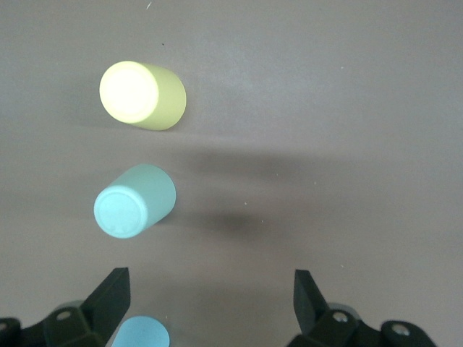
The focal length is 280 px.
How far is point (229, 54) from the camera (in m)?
0.33
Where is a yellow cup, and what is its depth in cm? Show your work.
Position in the image: (143, 95)
Edges: (136, 125), (149, 64)
Apparent size = sqrt((149 - 136)**2 + (125 - 64)**2) = 62 px
Real size ~ 5.9 cm
Distance = focal length * real size / apparent size = 280 * 5.9 / 62 = 26.6 cm
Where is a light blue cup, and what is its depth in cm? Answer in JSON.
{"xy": [139, 199], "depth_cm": 27.7}
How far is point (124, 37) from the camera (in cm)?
32.7
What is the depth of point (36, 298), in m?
0.40
